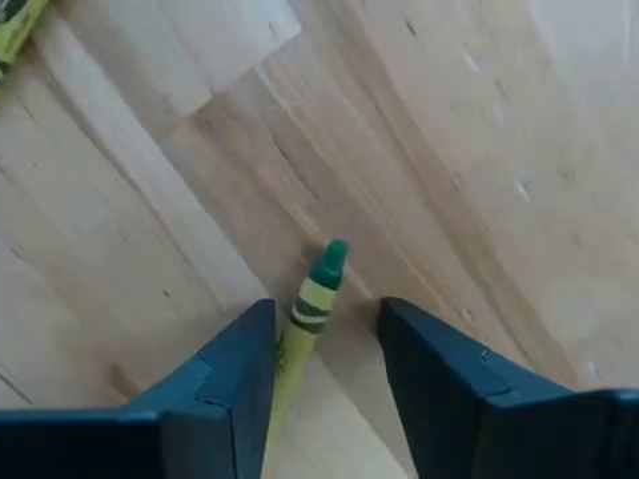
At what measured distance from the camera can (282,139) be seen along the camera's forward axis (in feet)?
0.319

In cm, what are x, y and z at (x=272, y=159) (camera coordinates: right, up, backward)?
(-1.1, 1.8, -9.8)

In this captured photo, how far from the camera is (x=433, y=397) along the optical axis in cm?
7.6

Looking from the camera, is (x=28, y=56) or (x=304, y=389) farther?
(x=304, y=389)

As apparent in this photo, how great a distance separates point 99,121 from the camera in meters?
0.090

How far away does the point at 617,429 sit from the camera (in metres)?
0.040

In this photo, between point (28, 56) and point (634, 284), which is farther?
point (634, 284)

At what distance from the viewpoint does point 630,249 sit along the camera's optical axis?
0.355ft

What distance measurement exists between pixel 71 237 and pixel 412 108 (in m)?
0.081

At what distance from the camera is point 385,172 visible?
10.1 centimetres

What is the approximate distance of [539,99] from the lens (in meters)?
0.098

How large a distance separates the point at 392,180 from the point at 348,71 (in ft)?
0.085

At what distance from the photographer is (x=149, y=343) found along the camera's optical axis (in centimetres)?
10.0

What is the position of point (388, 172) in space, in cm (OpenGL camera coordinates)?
(1.5, 1.5, -10.1)

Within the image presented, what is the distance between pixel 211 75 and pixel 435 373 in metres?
0.075

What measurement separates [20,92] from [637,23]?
132mm

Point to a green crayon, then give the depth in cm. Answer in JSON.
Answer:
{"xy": [312, 305], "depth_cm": 9.8}
